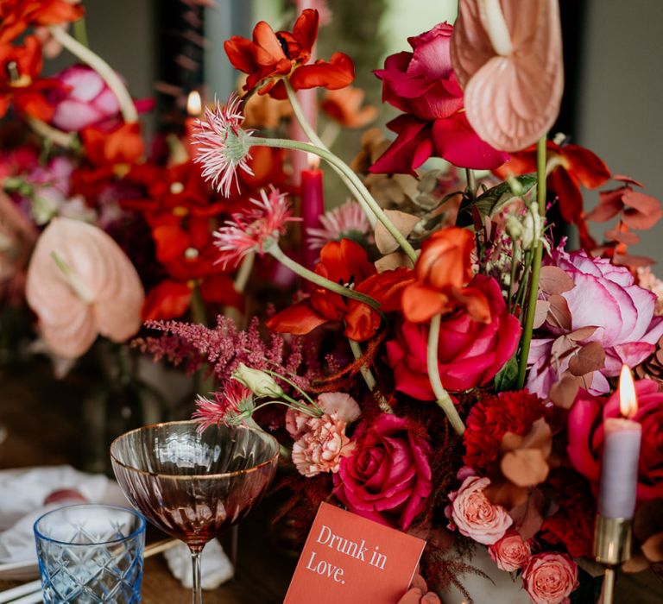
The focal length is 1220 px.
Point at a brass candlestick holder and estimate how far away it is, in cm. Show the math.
Location: (611, 550)
Opposite edges: (607, 603), (614, 518)
Size in pixels = √((614 − 607)² + (603 − 518)²) = 85 px
True size ≈ 5.3 cm
Depth = focal length × true size / size in pixels = 1220 × 5.3 / 85 = 76.1 cm
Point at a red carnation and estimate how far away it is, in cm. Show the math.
Location: (498, 424)
Opposite edges: (463, 458), (534, 394)
Size in pixels = √((534 − 463)² + (458 − 394)²) = 96 px
True size ≈ 6.6 cm
Depth = focal length × true size / size in pixels = 1220 × 6.6 / 96 = 83.9 cm
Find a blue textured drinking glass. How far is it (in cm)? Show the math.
Location: (91, 554)
Opposite edges: (37, 553), (142, 556)
Size in pixels = √((142 − 37)² + (556 − 553)²) = 105 px
True size ≈ 8.2 cm
Depth = focal length × true size / size in pixels = 1220 × 8.2 / 105 = 95.3 cm
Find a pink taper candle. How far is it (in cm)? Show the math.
Location: (621, 455)
Opposite edges: (615, 517), (628, 368)
Size in pixels = √((628 − 615)² + (517 − 368)²) = 150 px
True size ≈ 9.1 cm
Depth = focal length × true size / size in pixels = 1220 × 9.1 / 150 = 74.0 cm
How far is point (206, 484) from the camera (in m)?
0.868
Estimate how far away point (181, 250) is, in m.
1.156
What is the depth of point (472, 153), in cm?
85.7
